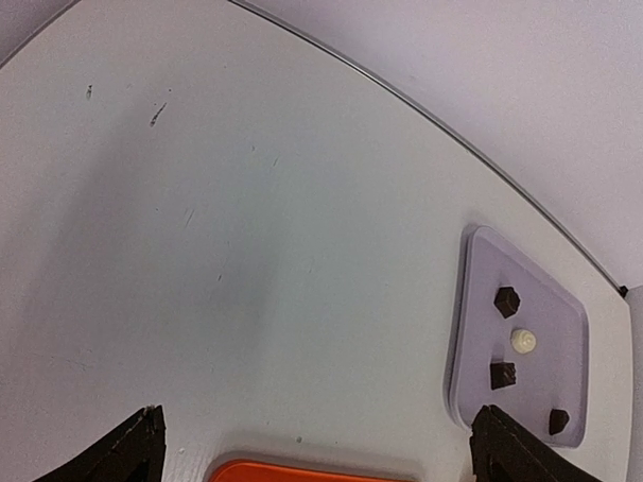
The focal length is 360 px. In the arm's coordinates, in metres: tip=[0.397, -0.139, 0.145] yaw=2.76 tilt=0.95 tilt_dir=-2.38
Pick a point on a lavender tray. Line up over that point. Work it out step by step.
Lavender tray: at (552, 374)
Going straight down, the gripper lands at: (208, 406)
Error right in the image ≈ 0.410 m
Error up in the image ≈ 0.007 m
Image right, in the arm's axes = (cos(yaw), sin(yaw)) = (cos(2.76), sin(2.76)) = (-0.928, 0.372)
Image up, in the arm's axes = (-sin(yaw), cos(yaw)) = (-0.372, -0.928)
Move = error right × image right + error up × image up = 0.410 × (-0.928, 0.372) + 0.007 × (-0.372, -0.928) = (-0.383, 0.146) m
New position = tip + move = (0.397, -0.139) + (-0.383, 0.146) = (0.014, 0.007) m
Length of the move = √((-0.383)² + 0.146²) = 0.410 m
Lined up to begin with (within 0.02 m)? 0.410 ≥ 0.02, so no
